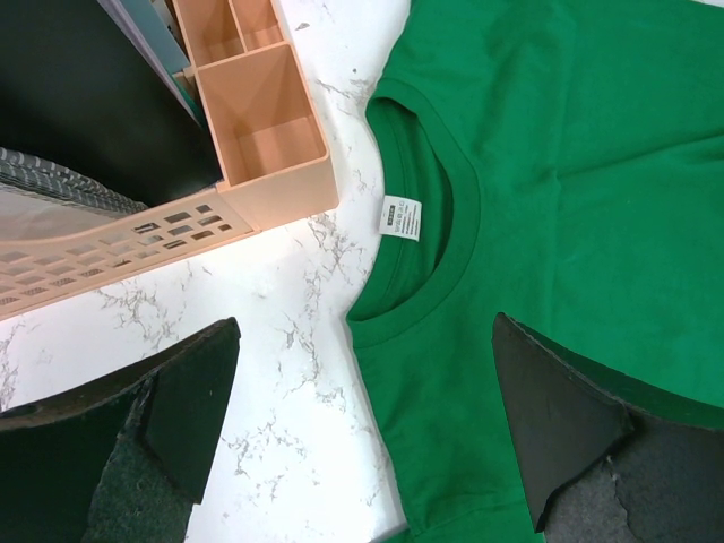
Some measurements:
In camera coordinates, the point at (554,166) has a depth of 34.3cm.
The vector from the point at (266,221) to the point at (554,166) has a length of 22.5cm.
The straight-line distance between the point at (258,212) and the point at (259,167) is 6.5cm.
Looking at the point at (462,94) and the point at (258,212), what sits nearer the lens is the point at (258,212).
